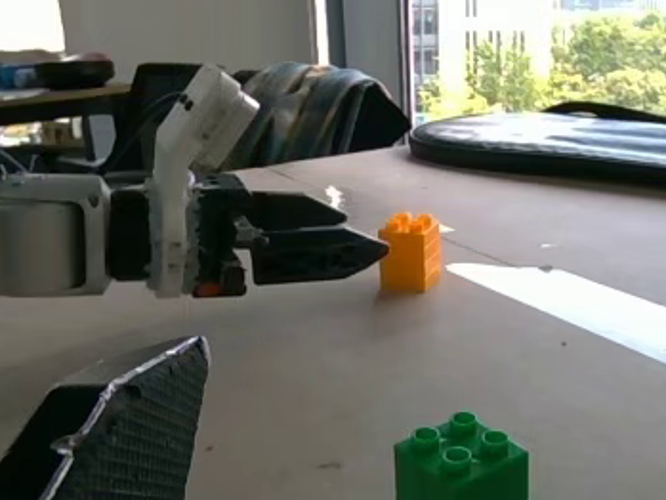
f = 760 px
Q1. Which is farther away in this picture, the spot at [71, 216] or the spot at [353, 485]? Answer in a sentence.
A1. The spot at [71, 216] is further.

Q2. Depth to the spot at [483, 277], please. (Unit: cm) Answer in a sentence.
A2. It's about 46.5cm away.

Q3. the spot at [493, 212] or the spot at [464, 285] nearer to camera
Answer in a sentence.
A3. The spot at [464, 285] sits closer.

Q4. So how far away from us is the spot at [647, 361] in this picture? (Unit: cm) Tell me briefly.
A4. 34.8cm.

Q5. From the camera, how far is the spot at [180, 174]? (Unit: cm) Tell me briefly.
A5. About 36.2cm from the camera.

